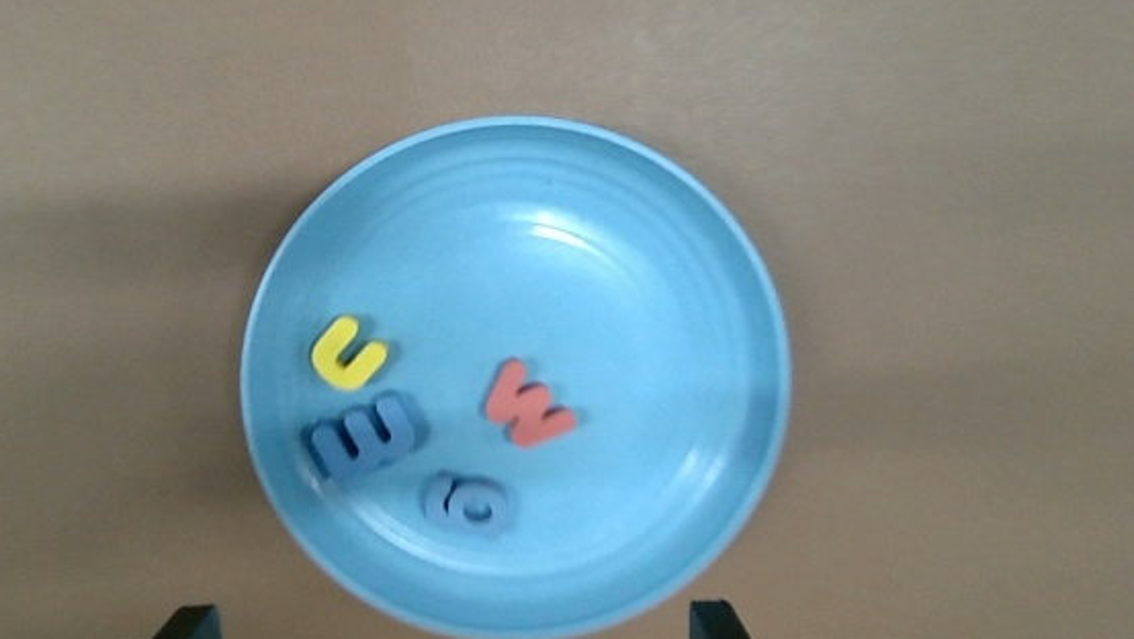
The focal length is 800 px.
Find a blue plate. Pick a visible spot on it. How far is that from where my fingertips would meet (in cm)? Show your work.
Where the fingertips would meet: at (457, 613), depth ≈ 16.4 cm
Blue plate: at (670, 261), depth ≈ 29.0 cm
Forward = object depth - fingertip depth = 29.0 - 16.4 = 12.6 cm
Right of the fingertips ≈ 7.0 cm
Down from the fingertips ≈ -8.3 cm
Distance = √(forward² + right² + down²) = √(12.6² + 7.0² + (-8.3)²) = 16.6 cm
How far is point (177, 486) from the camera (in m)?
0.316
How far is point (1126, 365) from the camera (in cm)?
31.3
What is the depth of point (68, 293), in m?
0.298
